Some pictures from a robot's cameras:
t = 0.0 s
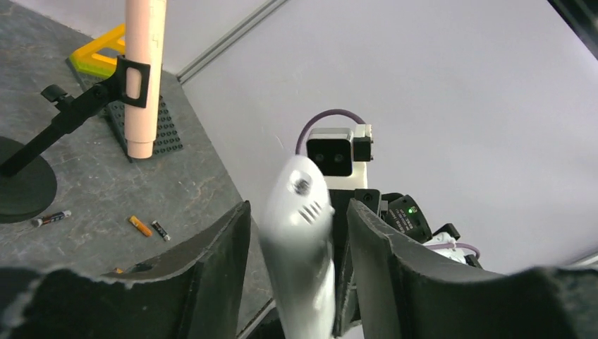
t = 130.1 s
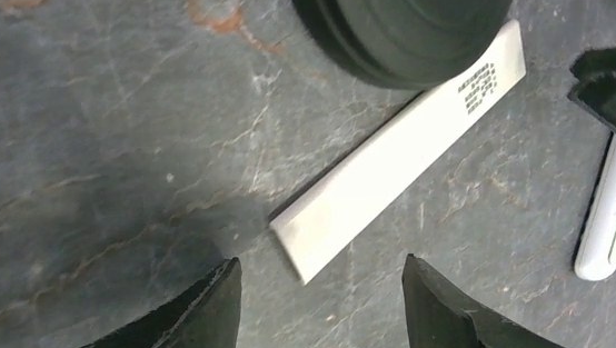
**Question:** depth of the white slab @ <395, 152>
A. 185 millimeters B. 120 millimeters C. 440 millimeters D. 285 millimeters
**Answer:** A

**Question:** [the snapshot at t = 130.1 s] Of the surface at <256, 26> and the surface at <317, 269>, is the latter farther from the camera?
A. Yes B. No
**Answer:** A

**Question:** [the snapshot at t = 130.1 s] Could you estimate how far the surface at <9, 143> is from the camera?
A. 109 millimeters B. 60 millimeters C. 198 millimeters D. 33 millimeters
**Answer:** A

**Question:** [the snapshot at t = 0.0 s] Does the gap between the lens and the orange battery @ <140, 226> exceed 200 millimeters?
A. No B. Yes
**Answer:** B

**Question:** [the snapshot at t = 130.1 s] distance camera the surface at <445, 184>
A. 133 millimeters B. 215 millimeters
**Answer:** B

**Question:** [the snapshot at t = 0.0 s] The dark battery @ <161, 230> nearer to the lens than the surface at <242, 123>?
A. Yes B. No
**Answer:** A

